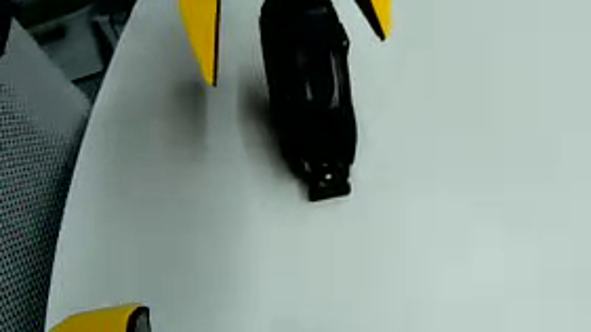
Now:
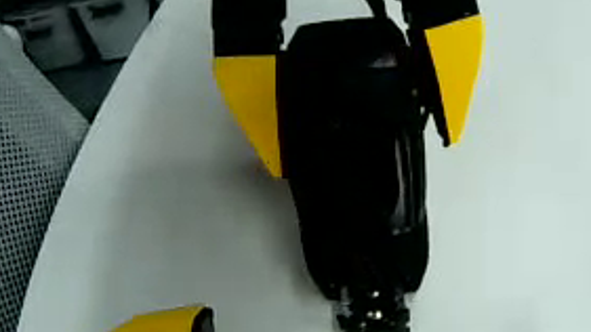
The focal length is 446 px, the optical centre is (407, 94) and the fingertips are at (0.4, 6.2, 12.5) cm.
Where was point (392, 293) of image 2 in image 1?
[336, 164]
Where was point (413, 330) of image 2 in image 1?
[353, 188]
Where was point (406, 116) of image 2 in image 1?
[336, 44]
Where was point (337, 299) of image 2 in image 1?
[302, 171]
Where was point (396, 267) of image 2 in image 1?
[337, 141]
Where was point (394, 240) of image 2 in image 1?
[332, 113]
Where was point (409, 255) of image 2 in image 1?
[344, 132]
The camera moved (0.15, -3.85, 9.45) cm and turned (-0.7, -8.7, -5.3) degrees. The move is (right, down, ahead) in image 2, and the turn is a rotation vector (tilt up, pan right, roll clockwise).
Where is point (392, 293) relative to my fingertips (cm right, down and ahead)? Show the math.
Match in image 1: (336, 164)
Lens distortion: too large to triangulate
Estimated depth ≈ 14.6 cm
Right of the camera ≈ -0.5 cm
Down from the camera ≈ 7.0 cm
From the fingertips = (right, down, depth) - fingertips = (-0.5, 7.0, 14.6) - (0.4, 6.2, 12.5) = (-0.9, 0.8, 2.1) cm
Would the fingertips close on that exact spot? no
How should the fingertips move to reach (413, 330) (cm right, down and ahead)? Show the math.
Match in image 1: (353, 188)
Lens distortion: too large to triangulate
Estimated depth ≈ 15.3 cm
Right of the camera ≈ 0.2 cm
Down from the camera ≈ 9.0 cm
From the fingertips = (right, down, depth) - fingertips = (0.2, 9.0, 15.3) - (0.4, 6.2, 12.5) = (-0.2, 2.8, 2.8) cm
Would the fingertips close on that exact spot? no
